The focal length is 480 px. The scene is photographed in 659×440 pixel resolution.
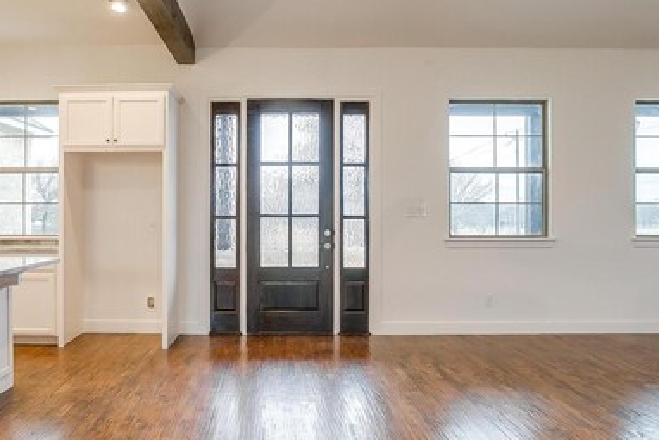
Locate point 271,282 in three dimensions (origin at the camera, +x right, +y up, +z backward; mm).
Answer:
(-591, -617, -4753)

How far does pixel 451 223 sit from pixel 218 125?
2.54 meters

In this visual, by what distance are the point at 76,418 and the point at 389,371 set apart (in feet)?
7.23

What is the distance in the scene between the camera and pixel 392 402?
3156mm

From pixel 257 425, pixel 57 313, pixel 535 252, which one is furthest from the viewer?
pixel 535 252

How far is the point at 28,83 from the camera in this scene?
4599 millimetres

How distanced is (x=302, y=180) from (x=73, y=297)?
8.11 feet

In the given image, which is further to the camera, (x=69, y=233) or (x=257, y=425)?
(x=69, y=233)

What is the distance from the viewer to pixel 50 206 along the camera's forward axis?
4.64m

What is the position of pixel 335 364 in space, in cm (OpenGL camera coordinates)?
(3, -117, -390)

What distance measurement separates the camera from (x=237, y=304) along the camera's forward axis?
4.72 m

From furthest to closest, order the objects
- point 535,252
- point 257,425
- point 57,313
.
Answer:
point 535,252
point 57,313
point 257,425

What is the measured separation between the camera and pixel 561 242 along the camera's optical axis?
16.4 ft

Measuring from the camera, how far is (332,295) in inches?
189

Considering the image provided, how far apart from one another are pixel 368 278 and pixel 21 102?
3.92 meters

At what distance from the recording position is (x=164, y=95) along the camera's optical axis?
4.19 metres

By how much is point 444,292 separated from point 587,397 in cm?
174

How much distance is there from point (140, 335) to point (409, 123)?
3386 millimetres

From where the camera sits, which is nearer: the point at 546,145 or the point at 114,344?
the point at 114,344

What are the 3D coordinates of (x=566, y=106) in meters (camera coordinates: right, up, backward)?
(2.35, 1.14, -5.02)

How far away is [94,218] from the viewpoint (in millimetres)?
4599

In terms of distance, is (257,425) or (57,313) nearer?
(257,425)

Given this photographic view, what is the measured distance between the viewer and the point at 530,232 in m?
5.07
